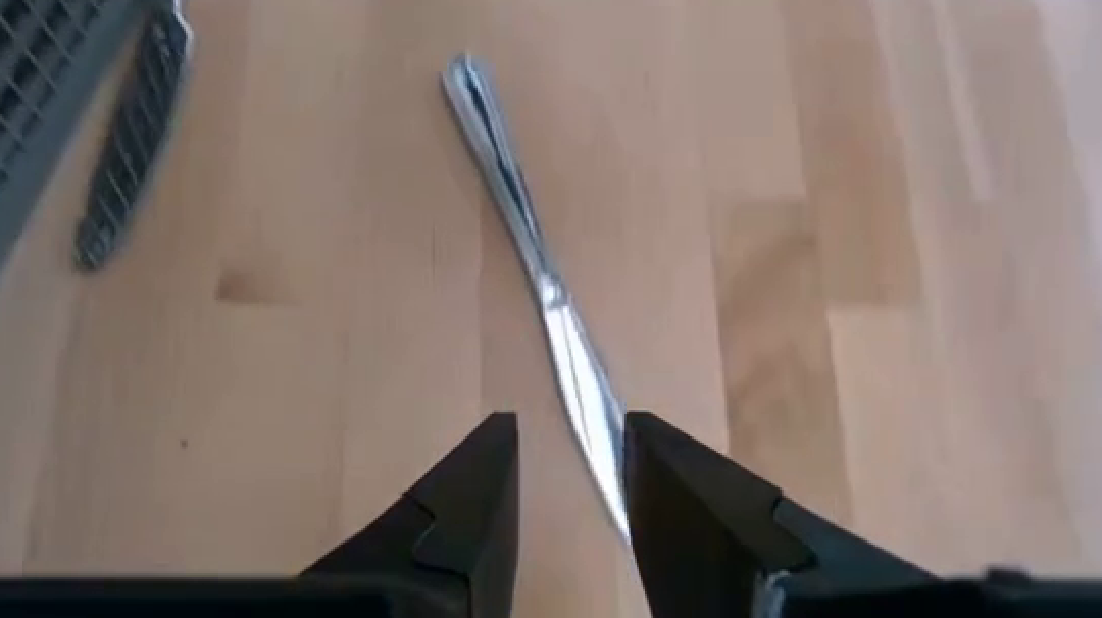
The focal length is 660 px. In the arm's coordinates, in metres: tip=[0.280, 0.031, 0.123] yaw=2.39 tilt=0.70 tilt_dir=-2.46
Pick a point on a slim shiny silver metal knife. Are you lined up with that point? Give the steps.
Slim shiny silver metal knife: pixel (533, 239)
Going straight down, the gripper lands at: (496, 509)
Offset right in the picture ≈ 0.013 m
Offset up in the picture ≈ 0.101 m
Picture right, in the arm's axes = (cos(yaw), sin(yaw)) = (cos(2.39), sin(2.39)) = (-0.731, 0.683)
Picture up, in the arm's axes = (-sin(yaw), cos(yaw)) = (-0.683, -0.731)
Move = offset right · picture right + offset up · picture up = 0.013 · (-0.731, 0.683) + 0.101 · (-0.683, -0.731) = (-0.078, -0.065) m
Goal = tip + move = (0.280, 0.031) + (-0.078, -0.065) = (0.202, -0.034) m
Length of the move = √((-0.078)² + (-0.065)²) = 0.102 m
Lined up (within 0.02 m)? 0.102 ≥ 0.02, so no
